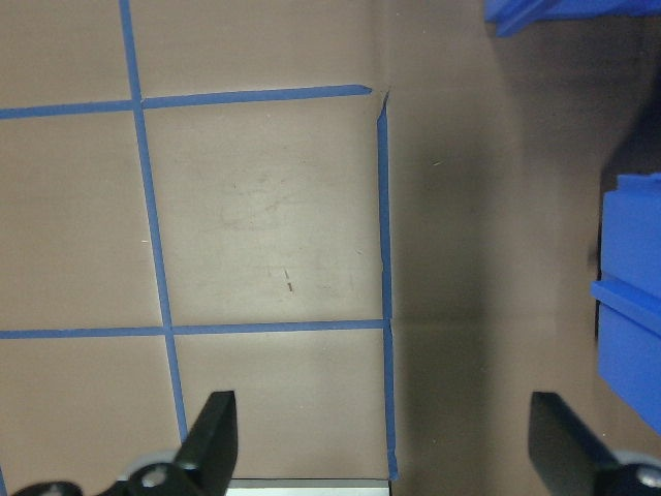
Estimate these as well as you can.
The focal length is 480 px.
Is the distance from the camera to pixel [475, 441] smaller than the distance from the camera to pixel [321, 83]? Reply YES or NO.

NO

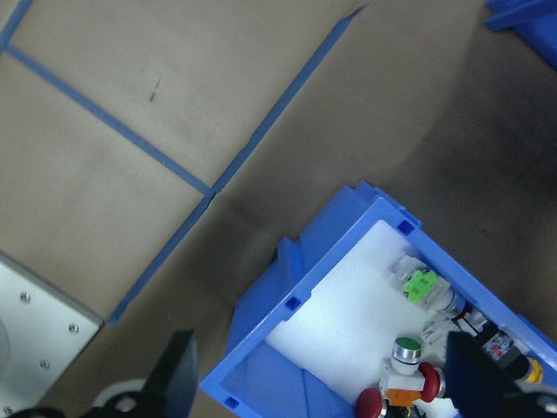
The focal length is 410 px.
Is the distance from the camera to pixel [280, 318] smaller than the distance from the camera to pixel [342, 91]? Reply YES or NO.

YES

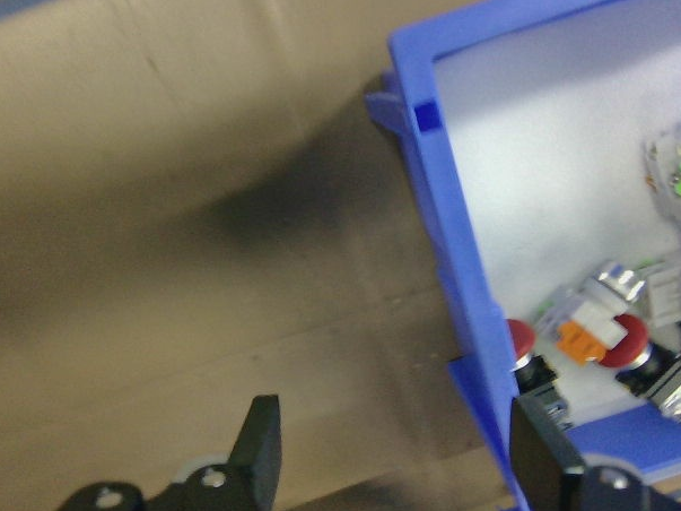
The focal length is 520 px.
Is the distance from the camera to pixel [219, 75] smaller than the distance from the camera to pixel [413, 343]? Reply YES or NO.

YES

